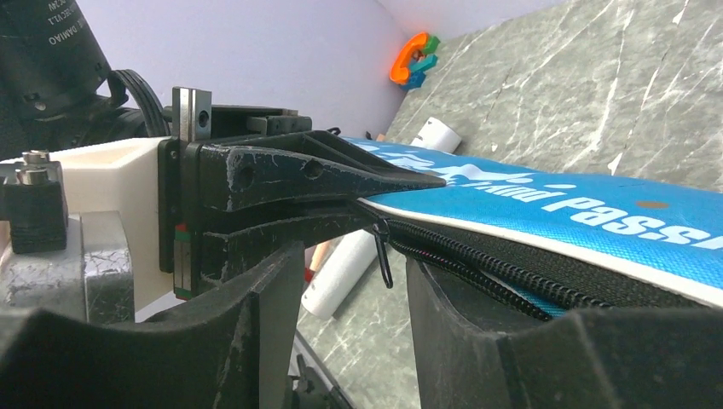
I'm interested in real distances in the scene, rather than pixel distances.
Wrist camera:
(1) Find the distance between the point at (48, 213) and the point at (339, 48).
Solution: Approx. 31.6 inches
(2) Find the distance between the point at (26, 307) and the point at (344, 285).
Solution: Approx. 23.3 inches
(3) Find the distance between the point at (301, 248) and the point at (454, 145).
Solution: Approx. 20.3 inches
